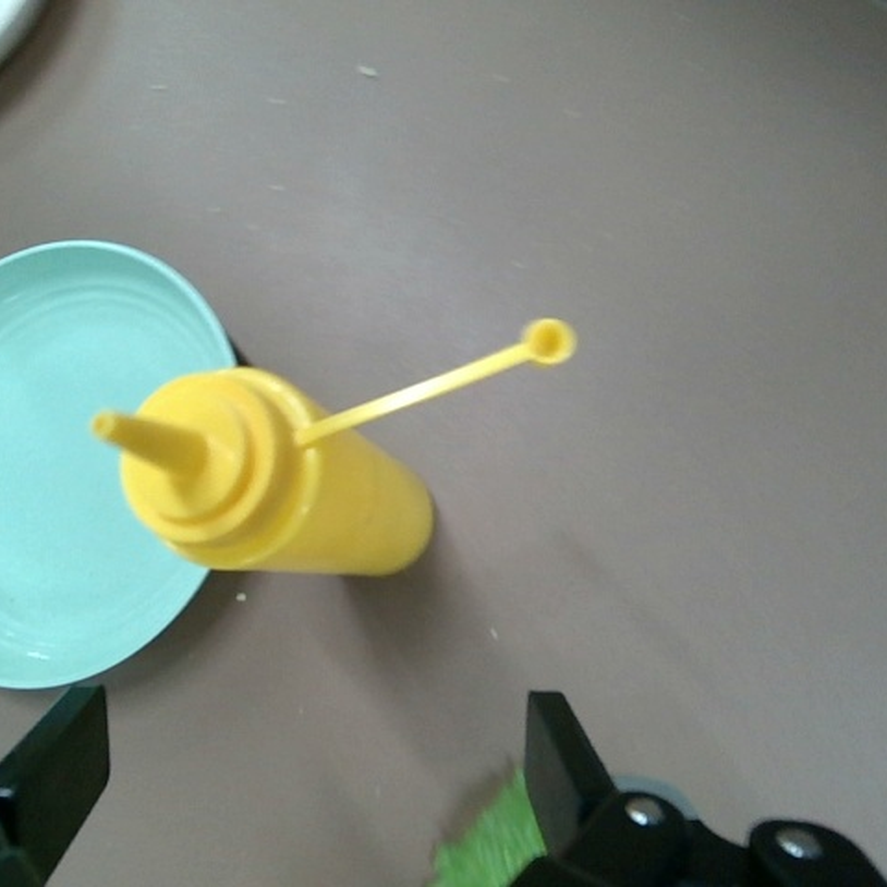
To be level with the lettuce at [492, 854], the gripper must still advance 2.9 inches.
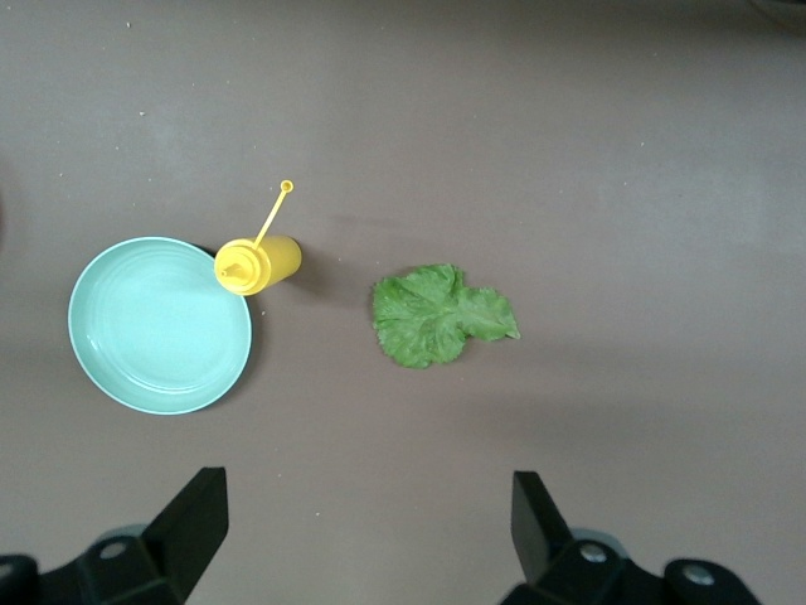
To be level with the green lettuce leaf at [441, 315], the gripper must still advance 15.2 inches.
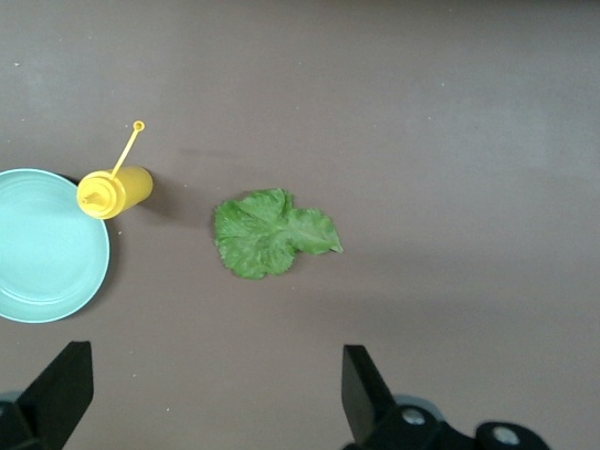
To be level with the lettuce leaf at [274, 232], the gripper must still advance 15.4 inches.
